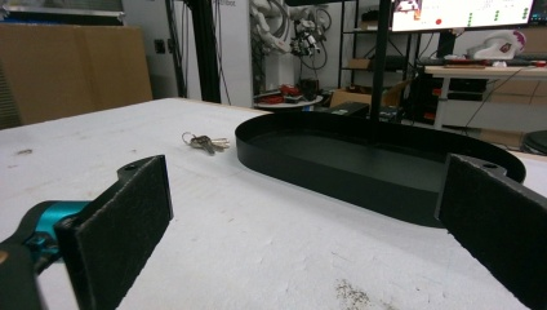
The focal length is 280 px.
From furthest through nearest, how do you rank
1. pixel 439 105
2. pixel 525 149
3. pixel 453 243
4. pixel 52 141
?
pixel 439 105 → pixel 525 149 → pixel 52 141 → pixel 453 243

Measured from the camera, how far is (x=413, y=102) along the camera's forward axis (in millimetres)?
2523

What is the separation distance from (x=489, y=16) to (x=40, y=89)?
7.435ft

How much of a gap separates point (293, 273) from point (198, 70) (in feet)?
4.83

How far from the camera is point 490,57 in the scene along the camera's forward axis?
135.8cm

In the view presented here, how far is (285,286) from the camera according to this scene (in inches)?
6.47

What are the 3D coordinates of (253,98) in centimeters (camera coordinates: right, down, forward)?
(-19.1, -53.9, 272.3)

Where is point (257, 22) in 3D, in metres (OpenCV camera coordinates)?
(-0.151, -1.258, 2.668)

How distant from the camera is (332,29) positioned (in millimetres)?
3306

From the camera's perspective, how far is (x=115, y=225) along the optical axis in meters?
0.06

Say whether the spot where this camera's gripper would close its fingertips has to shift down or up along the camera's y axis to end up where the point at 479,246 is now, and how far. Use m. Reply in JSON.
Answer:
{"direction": "down", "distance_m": 0.019}

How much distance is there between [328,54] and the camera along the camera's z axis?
11.268ft

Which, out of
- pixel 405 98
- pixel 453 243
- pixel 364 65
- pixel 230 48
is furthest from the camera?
pixel 364 65

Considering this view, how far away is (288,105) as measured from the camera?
9.927 feet

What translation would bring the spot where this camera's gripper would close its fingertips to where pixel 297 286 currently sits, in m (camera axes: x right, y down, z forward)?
(0.005, 0.071, 0.052)

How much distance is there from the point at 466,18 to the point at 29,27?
85.45 inches

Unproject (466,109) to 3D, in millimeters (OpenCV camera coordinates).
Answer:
(1117, -262, 1610)

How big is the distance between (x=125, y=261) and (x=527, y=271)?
9.2 centimetres

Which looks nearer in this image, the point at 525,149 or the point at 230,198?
the point at 230,198

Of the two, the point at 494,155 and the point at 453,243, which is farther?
the point at 494,155

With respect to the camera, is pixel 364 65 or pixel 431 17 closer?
pixel 431 17

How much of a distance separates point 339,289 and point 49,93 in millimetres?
1859

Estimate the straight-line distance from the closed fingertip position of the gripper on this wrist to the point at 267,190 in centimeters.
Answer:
15.8

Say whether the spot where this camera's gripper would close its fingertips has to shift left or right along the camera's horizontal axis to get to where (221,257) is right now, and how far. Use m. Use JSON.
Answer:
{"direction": "left", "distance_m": 0.044}

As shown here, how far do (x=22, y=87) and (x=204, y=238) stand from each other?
174.4cm

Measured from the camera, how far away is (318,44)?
3236 millimetres

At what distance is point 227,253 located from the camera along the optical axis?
0.19 m
